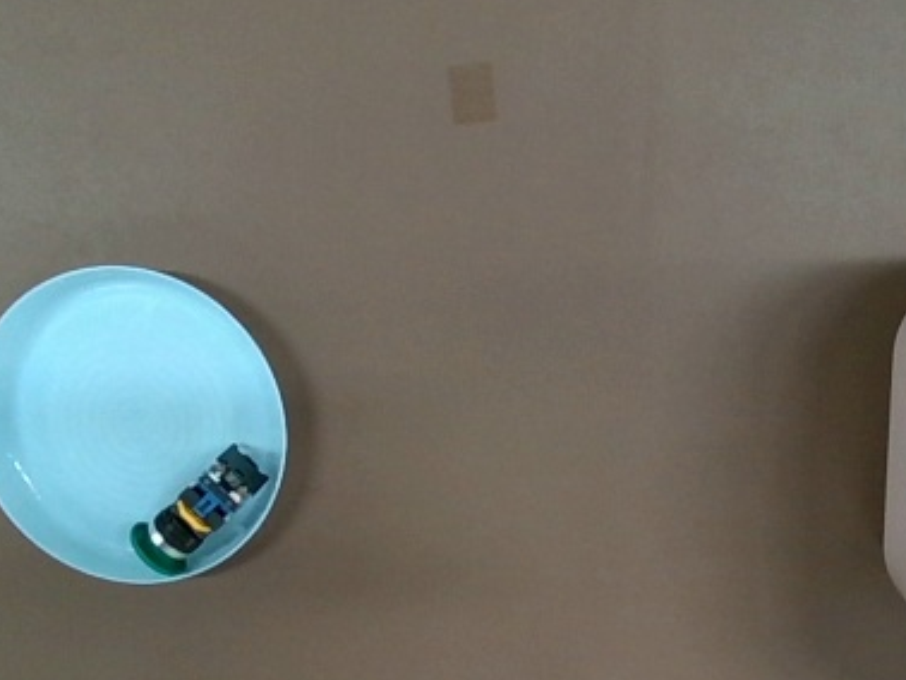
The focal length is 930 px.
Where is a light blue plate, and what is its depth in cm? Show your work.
Pixel: (116, 379)
Opposite edges: (54, 278), (201, 571)
Size in the image = √((201 - 54)² + (571 - 278)²) = 328 px
Real size ≈ 18.6 cm
Distance = focal length · real size / size in the image = 930 · 18.6 / 328 = 52.7 cm
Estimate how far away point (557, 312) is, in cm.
52.0
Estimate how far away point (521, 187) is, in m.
0.505
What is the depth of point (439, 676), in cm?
57.5
